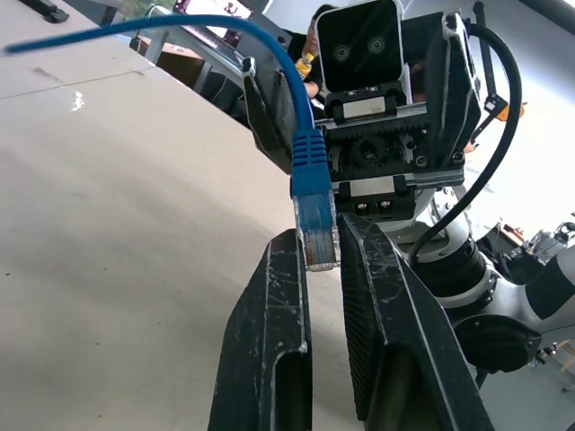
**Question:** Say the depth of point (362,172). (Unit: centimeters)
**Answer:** 16 cm from the camera.

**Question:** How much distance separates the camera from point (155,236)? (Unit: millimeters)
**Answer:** About 265 mm.

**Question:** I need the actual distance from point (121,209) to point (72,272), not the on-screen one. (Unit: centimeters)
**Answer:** Close to 8 cm.

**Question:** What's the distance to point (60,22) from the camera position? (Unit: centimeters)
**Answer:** The camera is 52 cm from point (60,22).

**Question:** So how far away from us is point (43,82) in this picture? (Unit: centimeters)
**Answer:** Estimated at 35 cm.

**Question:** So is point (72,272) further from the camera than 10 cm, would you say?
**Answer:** Yes.

